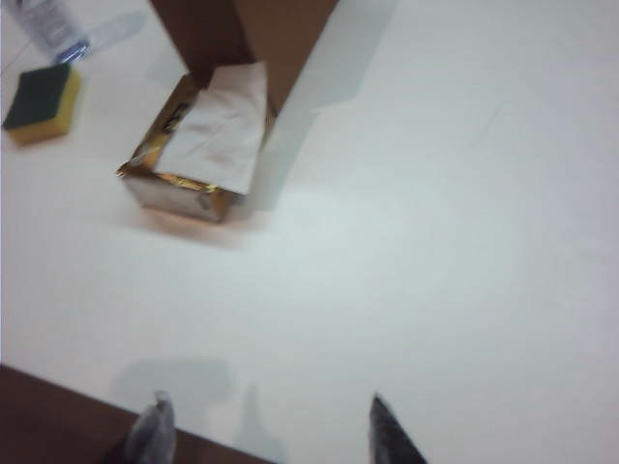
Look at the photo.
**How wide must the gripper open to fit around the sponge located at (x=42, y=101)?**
Around 78mm

